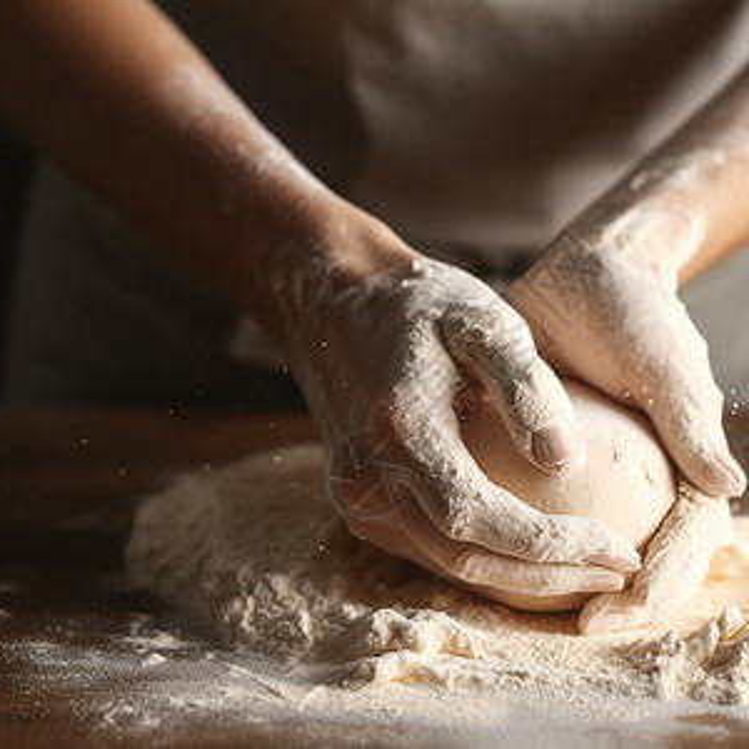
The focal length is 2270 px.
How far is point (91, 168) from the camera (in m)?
1.362
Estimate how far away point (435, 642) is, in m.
1.055
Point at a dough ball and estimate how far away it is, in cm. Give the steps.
Location: (587, 488)
Endpoints: (495, 483), (672, 473)
Apparent size = √((672 − 495)² + (483 − 473)²) = 177 px
Actual size ≈ 8.5 cm
Depth = focal length × actual size / apparent size = 2270 × 8.5 / 177 = 109.0 cm
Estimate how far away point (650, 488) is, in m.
1.091
